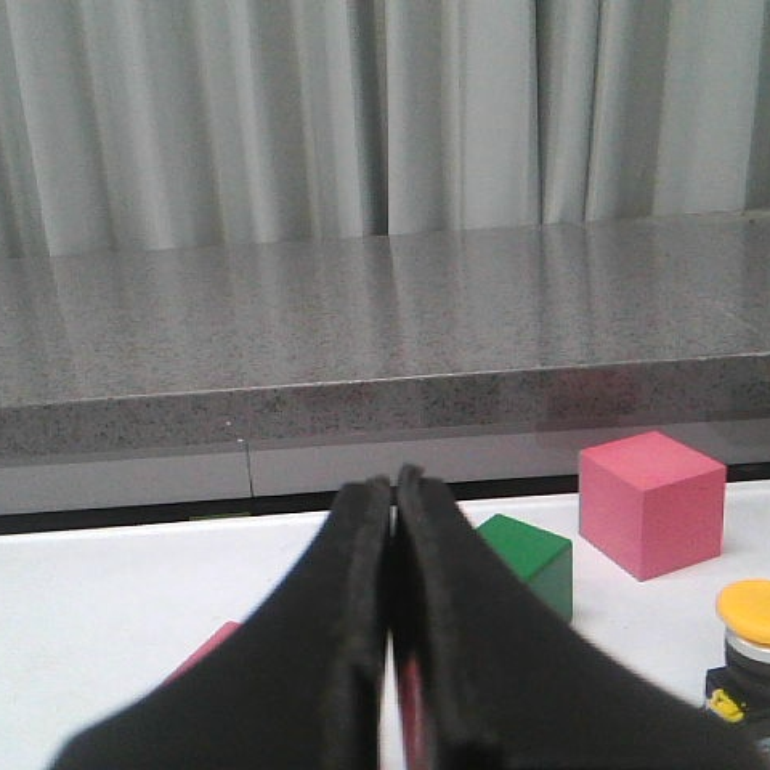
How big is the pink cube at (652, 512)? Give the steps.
Actual size ≈ 9.4 cm
Endpoints: (652, 432), (652, 576)
Size in the image = 576 - 432 = 144 px
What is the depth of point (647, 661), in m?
0.40
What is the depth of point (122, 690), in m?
0.41
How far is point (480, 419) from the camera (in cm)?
55.3
